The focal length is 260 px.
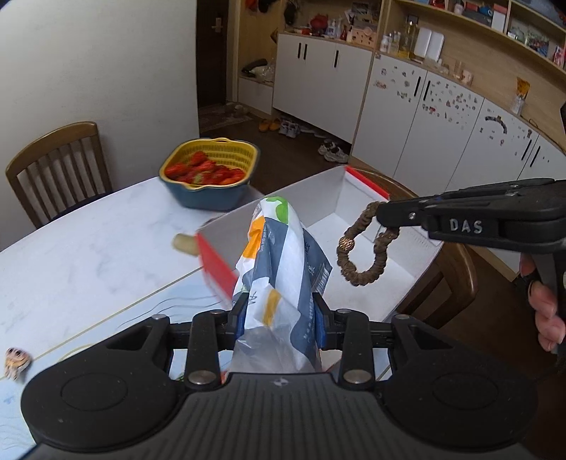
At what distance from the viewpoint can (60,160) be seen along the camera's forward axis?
0.780m

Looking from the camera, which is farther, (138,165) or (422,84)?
(422,84)

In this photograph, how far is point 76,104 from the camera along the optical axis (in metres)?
0.739

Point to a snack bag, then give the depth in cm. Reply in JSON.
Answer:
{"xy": [283, 255], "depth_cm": 13.0}

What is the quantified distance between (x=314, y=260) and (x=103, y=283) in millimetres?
363

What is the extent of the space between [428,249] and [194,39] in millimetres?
1236

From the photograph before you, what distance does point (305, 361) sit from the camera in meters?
0.102

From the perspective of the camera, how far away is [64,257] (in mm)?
364

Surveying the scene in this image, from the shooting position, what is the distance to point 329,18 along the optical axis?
1.771 metres

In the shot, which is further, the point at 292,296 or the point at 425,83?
the point at 425,83

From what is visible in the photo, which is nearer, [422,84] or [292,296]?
[292,296]

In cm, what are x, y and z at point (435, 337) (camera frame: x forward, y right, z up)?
(7.5, 5.4, -3.5)

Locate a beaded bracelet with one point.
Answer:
(364, 248)

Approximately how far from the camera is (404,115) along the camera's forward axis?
1.519m

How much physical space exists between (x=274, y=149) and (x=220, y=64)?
1.398m

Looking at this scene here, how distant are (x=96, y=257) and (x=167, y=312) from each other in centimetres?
18.2

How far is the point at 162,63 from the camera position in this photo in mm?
902

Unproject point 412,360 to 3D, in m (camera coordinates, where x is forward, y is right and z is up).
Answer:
(0.063, 0.038, -0.036)

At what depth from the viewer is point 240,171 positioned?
0.475m
